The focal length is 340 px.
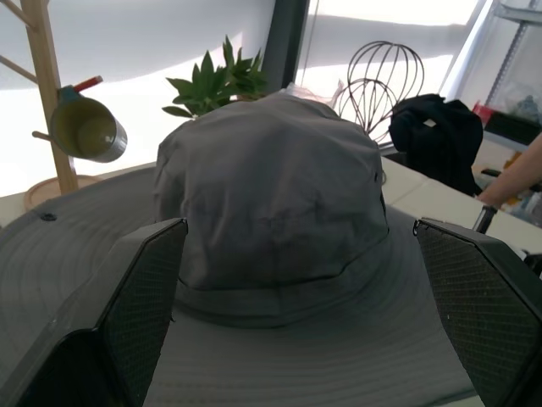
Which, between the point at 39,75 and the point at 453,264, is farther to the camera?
the point at 39,75

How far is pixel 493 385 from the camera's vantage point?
0.07m

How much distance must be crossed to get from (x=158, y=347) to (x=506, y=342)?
0.250 feet

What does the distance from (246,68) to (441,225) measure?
0.68m

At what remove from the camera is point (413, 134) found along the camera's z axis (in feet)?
3.37

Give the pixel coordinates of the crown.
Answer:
(272, 195)

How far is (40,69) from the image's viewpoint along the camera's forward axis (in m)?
0.40

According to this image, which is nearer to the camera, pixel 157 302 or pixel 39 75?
pixel 157 302

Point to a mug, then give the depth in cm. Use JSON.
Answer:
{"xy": [85, 131], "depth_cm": 45.4}

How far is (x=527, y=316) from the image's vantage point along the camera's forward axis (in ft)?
0.20

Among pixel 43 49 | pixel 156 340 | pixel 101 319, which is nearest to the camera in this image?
pixel 101 319

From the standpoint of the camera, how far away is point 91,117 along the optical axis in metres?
0.45

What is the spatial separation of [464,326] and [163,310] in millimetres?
74

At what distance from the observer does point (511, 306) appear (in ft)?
0.21

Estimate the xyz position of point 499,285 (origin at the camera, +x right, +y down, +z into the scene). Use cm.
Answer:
(4.7, 1.7, 6.7)

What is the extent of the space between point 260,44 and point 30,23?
639mm

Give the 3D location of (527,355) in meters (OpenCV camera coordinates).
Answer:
(0.047, 0.028, 0.060)

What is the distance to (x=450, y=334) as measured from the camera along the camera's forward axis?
0.09 metres

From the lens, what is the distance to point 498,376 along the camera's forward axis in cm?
6.8
